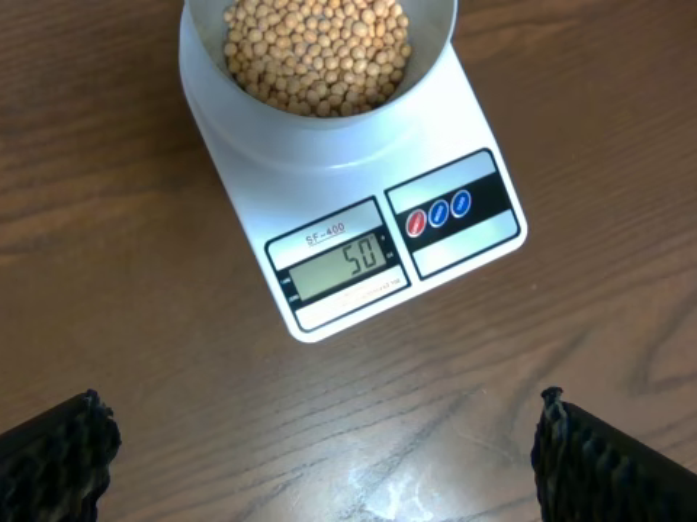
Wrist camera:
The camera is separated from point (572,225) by 30.1 cm.
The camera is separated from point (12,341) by 25.4 cm.
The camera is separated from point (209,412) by 26.5 cm.
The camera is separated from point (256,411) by 26.8 cm.
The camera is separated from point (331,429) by 27.3 cm.
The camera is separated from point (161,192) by 27.0 cm.
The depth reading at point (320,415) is 27.3 cm.
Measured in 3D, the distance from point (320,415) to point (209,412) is 6.3 cm.
